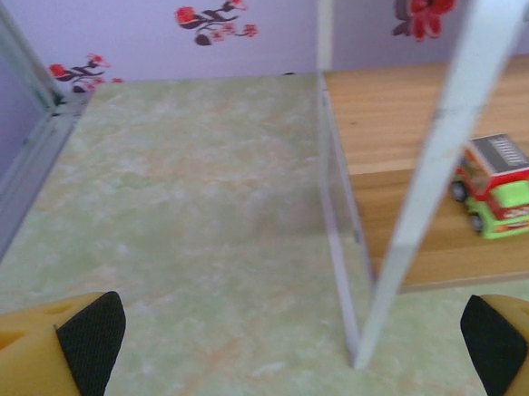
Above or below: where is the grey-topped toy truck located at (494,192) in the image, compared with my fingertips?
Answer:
above
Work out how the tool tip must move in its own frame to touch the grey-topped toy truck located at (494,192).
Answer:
right: 10.7 cm, then down: 2.7 cm, then forward: 9.6 cm
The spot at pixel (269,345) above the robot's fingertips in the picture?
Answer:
no
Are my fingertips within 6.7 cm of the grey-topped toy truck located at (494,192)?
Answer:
no
